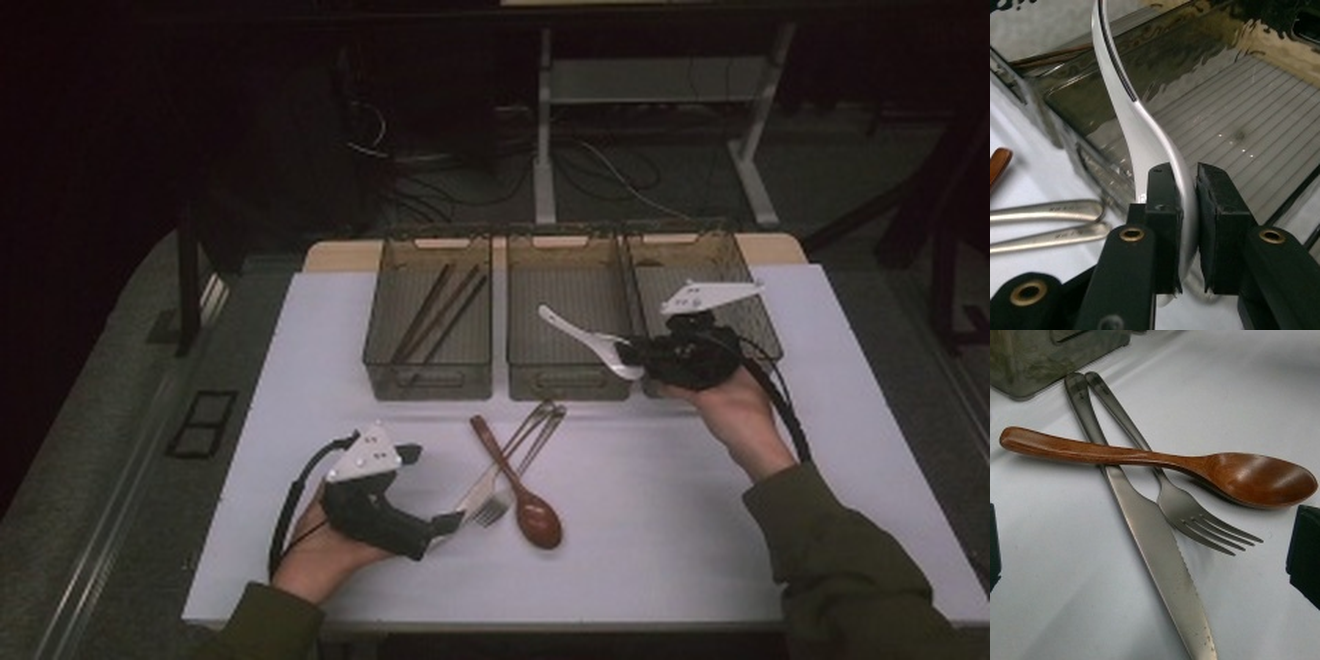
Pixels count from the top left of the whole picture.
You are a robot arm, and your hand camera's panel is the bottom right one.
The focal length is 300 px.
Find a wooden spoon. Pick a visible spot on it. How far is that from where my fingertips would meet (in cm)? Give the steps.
Where the fingertips would meet: pixel (1141, 514), depth ≈ 11.4 cm
Wooden spoon: pixel (1155, 459), depth ≈ 17.3 cm
Ahead = object depth - fingertip depth = 17.3 - 11.4 = 5.9 cm
Right of the fingertips ≈ 1.3 cm
Down from the fingertips ≈ -2.8 cm
Distance = √(ahead² + right² + down²) = √(5.9² + 1.3² + (-2.8)²) = 6.7 cm
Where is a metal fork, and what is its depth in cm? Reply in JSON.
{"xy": [1181, 509], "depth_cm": 16.5}
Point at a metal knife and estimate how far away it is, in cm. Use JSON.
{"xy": [1148, 530], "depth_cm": 15.4}
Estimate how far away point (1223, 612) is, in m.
0.134
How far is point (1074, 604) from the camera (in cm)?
13.0
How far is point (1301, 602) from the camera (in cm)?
14.0
